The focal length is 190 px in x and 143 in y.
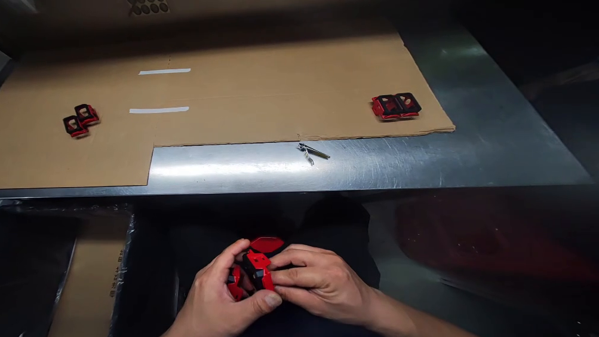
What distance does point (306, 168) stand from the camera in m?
0.352

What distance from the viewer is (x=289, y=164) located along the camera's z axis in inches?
13.70

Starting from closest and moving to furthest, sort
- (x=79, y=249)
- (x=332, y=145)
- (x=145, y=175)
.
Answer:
(x=145, y=175) < (x=332, y=145) < (x=79, y=249)

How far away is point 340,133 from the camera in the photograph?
1.289ft

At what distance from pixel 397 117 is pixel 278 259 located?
37.5cm

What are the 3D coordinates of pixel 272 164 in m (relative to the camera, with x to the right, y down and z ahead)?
(-0.046, -0.009, 0.340)

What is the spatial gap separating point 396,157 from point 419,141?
64mm

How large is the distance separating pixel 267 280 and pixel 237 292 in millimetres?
60

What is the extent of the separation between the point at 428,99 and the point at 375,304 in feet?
1.485

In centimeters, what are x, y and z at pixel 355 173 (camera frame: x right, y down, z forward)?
(8.8, 1.1, 36.8)

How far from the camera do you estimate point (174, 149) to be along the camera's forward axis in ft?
1.008

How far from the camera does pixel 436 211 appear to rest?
3.984ft

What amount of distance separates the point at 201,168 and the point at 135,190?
13.2 centimetres

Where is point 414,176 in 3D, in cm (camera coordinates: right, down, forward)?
(17.5, 1.9, 39.1)

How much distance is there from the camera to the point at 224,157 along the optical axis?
0.324 metres

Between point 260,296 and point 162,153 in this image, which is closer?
point 260,296

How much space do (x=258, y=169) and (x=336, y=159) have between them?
5.34 inches

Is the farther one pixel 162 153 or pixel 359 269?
pixel 359 269

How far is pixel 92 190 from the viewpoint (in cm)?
24.2

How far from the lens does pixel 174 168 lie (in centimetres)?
29.5

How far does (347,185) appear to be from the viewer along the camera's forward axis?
0.359 metres

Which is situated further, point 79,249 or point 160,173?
point 79,249

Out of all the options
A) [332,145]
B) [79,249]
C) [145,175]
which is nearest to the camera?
[145,175]
